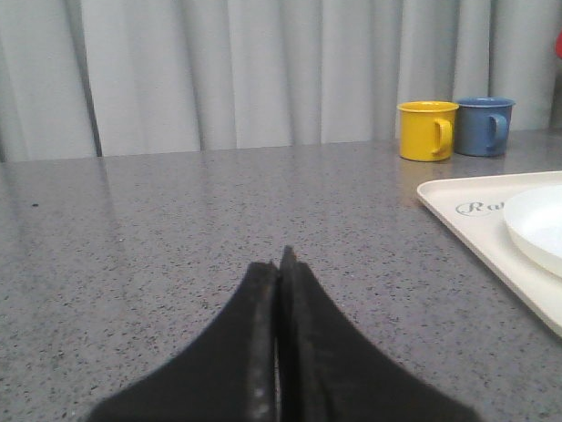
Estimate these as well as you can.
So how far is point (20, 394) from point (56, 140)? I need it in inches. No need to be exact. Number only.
21

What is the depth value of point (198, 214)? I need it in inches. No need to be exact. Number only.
18

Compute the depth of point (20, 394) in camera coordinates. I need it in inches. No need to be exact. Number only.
9

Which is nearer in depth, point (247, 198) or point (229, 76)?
point (247, 198)

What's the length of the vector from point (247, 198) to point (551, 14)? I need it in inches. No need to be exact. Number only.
21

